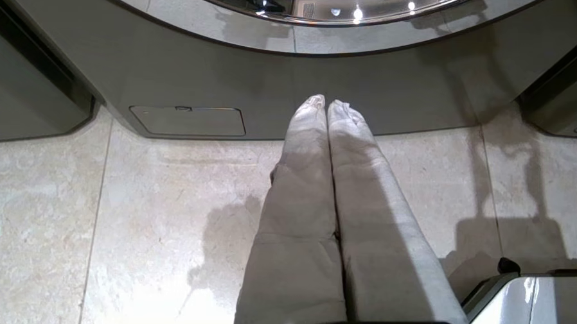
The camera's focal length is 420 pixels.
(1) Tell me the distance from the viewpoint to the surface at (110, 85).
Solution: 55 centimeters.
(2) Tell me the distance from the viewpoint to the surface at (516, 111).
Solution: 77 centimeters.
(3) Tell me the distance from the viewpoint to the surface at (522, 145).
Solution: 75 centimeters.
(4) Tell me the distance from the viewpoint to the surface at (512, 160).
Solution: 75 centimeters.
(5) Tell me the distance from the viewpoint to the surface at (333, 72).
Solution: 53 centimeters.
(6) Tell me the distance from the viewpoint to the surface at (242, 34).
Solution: 42 centimeters.
